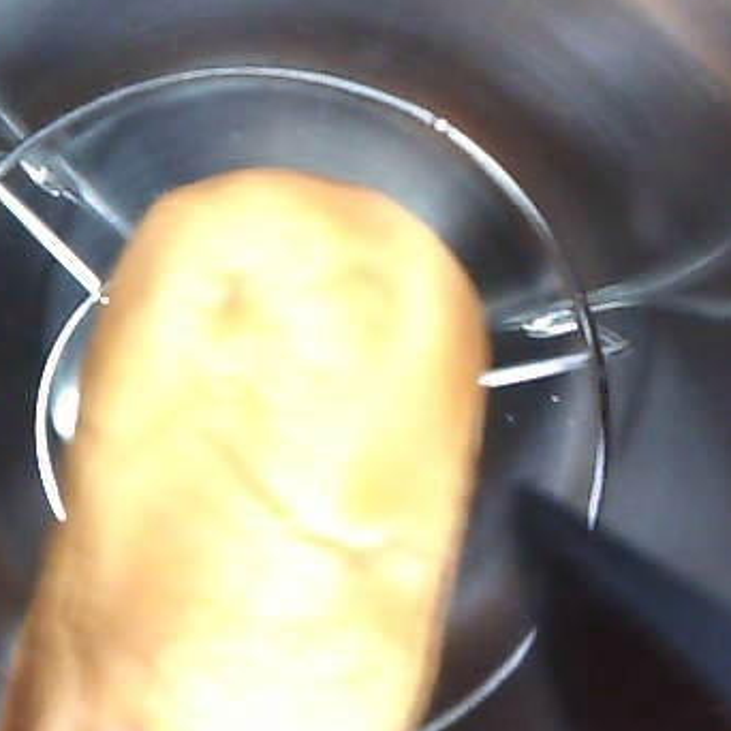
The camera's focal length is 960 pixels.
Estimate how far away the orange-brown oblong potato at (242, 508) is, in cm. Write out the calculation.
Real span ≈ 4.5 cm
Edges: (67, 472), (458, 554)
Apparent span = sqrt((458 - 67)^2 + (554 - 472)^2) = 400 px
Distance = focal length * real span / apparent span = 960 * 4.5 / 400 = 10.8 cm
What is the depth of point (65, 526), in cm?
10.7
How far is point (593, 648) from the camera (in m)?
0.099
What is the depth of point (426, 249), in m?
0.113
